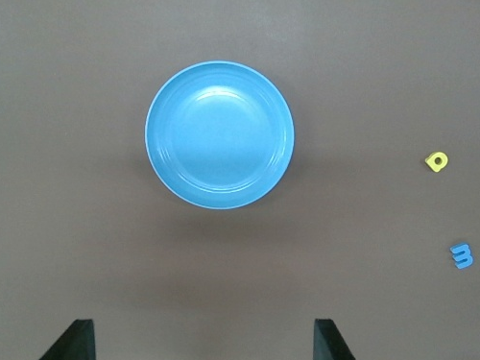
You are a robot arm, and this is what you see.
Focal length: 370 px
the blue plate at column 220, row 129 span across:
19.6 cm
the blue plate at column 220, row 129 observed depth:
50.7 cm
